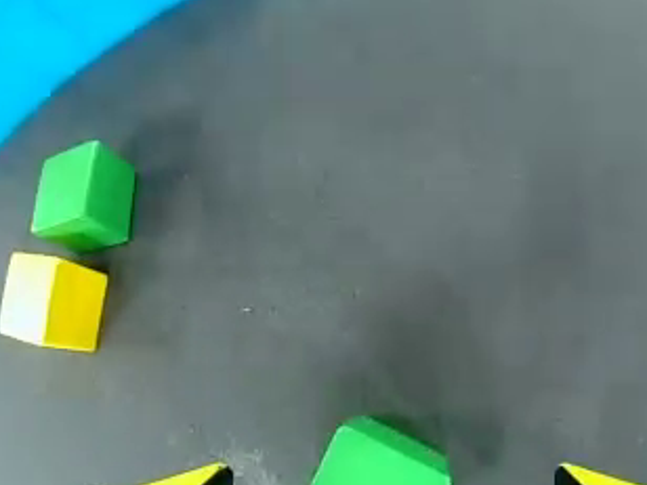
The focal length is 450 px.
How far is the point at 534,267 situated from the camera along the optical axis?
11.9 cm

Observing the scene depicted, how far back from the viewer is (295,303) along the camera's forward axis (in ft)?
0.44

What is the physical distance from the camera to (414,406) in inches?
4.58

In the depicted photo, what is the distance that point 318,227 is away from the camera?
0.14m

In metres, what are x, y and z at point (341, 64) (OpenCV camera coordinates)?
(0.004, -0.068, 0.158)

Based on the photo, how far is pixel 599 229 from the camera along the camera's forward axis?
0.385 ft

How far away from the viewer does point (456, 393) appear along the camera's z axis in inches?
4.51

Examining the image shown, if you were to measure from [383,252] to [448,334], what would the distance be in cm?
3.1

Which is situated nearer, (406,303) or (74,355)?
(406,303)

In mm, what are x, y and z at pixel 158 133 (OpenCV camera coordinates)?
(-69, -46, 172)

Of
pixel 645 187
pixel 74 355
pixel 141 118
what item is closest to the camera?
pixel 645 187

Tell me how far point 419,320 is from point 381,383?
2.1cm

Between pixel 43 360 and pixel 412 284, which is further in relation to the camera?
pixel 43 360

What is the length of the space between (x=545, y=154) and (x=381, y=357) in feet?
0.27

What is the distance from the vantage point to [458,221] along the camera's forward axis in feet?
0.42

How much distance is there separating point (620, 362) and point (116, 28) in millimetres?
259

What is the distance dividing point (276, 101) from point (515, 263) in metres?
0.10

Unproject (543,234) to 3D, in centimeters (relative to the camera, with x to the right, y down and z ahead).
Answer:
(6.5, -0.4, 12.2)

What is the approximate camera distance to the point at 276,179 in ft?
0.49

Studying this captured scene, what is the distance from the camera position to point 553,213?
0.402 feet

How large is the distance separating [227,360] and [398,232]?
2.60 inches

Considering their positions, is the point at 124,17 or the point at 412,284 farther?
the point at 124,17

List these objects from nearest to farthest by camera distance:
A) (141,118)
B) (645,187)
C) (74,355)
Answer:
(645,187), (74,355), (141,118)
